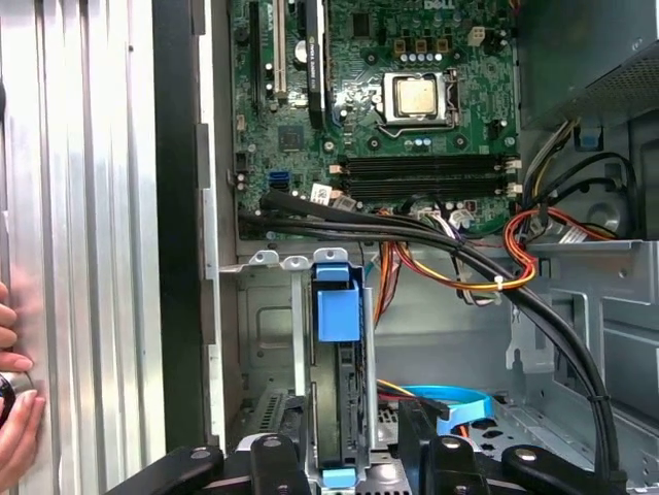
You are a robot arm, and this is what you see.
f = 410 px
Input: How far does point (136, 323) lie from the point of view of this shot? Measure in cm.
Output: 36.7cm
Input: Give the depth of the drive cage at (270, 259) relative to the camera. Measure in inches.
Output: 8.2in
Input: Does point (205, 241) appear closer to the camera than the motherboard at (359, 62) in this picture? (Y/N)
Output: Y
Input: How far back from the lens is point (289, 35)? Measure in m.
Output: 0.348m
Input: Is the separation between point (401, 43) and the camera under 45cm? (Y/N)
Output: Y
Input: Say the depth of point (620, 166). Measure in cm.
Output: 36.2cm
